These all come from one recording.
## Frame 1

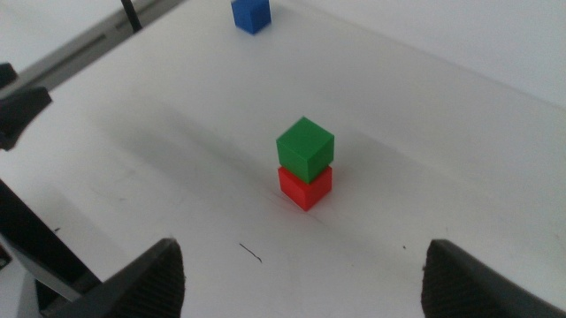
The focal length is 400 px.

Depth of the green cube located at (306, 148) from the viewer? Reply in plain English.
Close to 17.9 inches.

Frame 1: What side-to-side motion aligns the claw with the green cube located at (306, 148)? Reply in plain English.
0.8 inches right or so.

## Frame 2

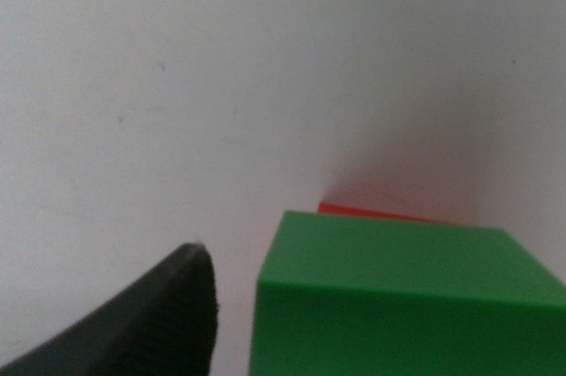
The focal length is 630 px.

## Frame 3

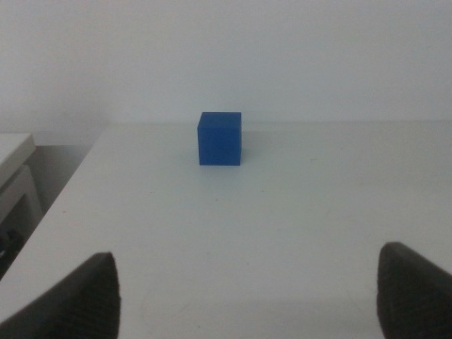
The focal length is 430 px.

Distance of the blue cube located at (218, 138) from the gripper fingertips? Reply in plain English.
15.8 inches from the fingertips.

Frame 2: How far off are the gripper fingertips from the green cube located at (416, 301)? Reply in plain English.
Distance is 1.0 inches.

